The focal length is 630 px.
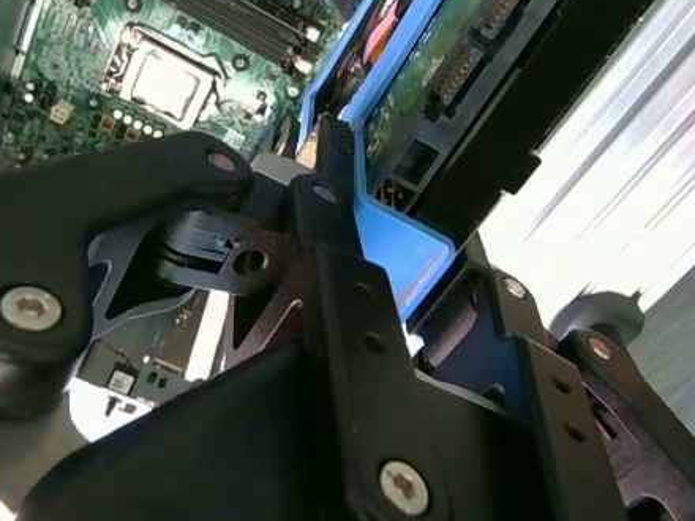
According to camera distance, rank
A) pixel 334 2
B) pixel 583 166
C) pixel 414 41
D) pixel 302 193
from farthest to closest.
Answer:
pixel 583 166 → pixel 334 2 → pixel 414 41 → pixel 302 193

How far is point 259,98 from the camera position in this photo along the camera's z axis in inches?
16.23

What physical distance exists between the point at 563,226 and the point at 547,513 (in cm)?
44.5

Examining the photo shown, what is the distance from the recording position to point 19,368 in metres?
0.065

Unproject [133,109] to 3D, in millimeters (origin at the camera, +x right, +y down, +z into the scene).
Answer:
(-146, -103, 419)

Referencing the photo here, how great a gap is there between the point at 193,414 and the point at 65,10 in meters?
0.392

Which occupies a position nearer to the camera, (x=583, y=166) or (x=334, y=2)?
(x=334, y=2)

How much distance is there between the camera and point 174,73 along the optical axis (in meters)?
0.399

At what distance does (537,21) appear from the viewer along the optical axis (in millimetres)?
118

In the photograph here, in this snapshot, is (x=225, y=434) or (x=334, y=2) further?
(x=334, y=2)

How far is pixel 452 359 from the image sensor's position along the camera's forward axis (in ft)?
0.415

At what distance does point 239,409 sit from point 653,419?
0.248 ft

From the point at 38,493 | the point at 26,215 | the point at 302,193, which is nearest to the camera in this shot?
the point at 38,493

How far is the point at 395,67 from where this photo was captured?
14.9 cm

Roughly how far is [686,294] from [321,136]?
5.491 ft

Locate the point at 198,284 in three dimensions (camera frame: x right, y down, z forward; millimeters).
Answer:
(-26, 4, 109)

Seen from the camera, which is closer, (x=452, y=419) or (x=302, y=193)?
(x=452, y=419)

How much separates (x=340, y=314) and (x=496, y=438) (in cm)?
2.9

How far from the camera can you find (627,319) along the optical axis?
1.761ft

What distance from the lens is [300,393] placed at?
8.1 cm

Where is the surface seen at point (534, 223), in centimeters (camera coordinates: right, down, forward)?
(14.7, -2.9, 49.2)

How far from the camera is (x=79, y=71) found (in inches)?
15.89

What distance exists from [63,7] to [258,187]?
1.128 ft
